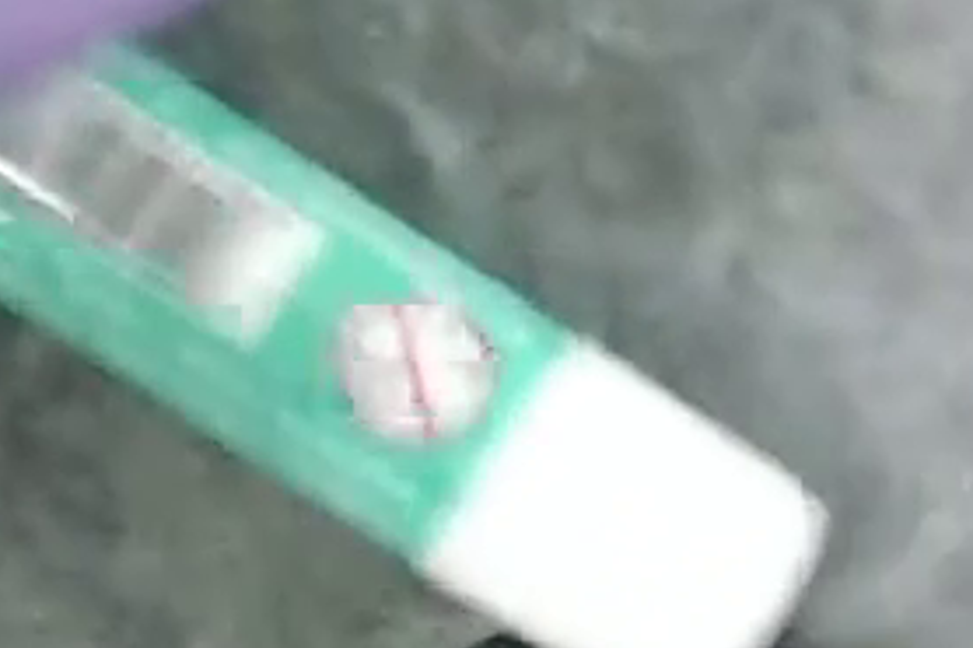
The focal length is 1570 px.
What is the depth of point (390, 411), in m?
0.105
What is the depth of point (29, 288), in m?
0.105
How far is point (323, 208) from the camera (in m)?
0.106
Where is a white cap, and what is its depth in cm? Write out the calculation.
Location: (635, 537)
Opposite edges: (496, 451), (774, 633)
Apparent span = √((774 - 496)² + (633 - 451)²) = 332 px
Actual span ≈ 2.3 cm
Depth = focal length · actual span / apparent span = 1570 · 2.3 / 332 = 10.9 cm
